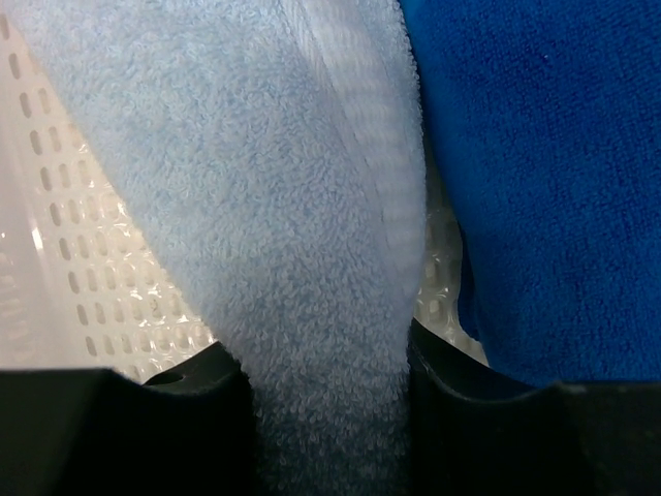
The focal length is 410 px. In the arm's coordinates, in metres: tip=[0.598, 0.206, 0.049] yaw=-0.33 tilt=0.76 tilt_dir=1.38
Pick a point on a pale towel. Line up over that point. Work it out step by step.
Pale towel: at (289, 206)
Spot straight below the gripper: (335, 303)
Error right in the image: about 0.000 m
Error up in the image: about 0.036 m
Image right, in the arm's axes = (cos(yaw), sin(yaw)) = (cos(-0.33), sin(-0.33)) = (0.946, -0.324)
Image up, in the arm's axes = (-sin(yaw), cos(yaw)) = (0.324, 0.946)
Move = error right * image right + error up * image up = 0.000 * (0.946, -0.324) + 0.036 * (0.324, 0.946) = (0.012, 0.034) m
Goal = tip + move = (0.598, 0.206) + (0.012, 0.034) = (0.610, 0.240) m
Length of the move = sqrt(0.012^2 + 0.034^2) = 0.036 m
Lined up to begin with (within 0.02 m)? 0.036 >= 0.02, so no
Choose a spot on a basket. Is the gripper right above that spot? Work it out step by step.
Basket: at (61, 206)
Spot straight below the gripper: (335, 303)
Error right in the image: about -0.124 m
Error up in the image: about 0.036 m
Image right, in the arm's axes = (cos(yaw), sin(yaw)) = (cos(-0.33), sin(-0.33)) = (0.946, -0.324)
Image up, in the arm's axes = (-sin(yaw), cos(yaw)) = (0.324, 0.946)
Move = error right * image right + error up * image up = -0.124 * (0.946, -0.324) + 0.036 * (0.324, 0.946) = (-0.106, 0.074) m
Goal = tip + move = (0.598, 0.206) + (-0.106, 0.074) = (0.492, 0.280) m
Length of the move = sqrt((-0.106)^2 + 0.074^2) = 0.129 m
Lined up (within 0.02 m)? 0.129 >= 0.02, so no
